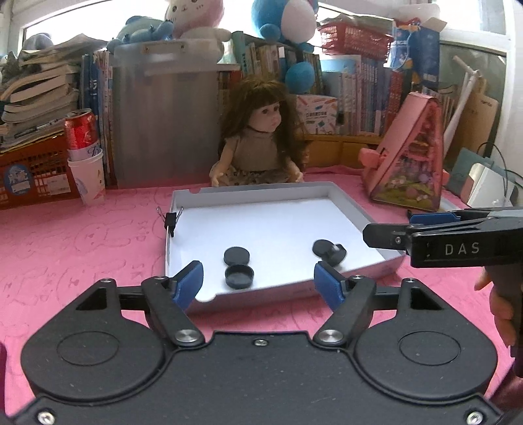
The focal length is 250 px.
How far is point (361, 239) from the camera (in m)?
0.368
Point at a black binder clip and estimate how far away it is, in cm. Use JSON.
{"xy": [171, 219], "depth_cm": 32.0}
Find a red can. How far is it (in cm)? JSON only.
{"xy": [80, 123], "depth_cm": 32.1}
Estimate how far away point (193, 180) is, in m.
0.515
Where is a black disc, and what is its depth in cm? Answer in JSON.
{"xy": [237, 254], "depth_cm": 30.9}
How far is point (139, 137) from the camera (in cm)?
45.4
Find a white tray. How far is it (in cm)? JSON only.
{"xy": [277, 222], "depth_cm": 39.6}
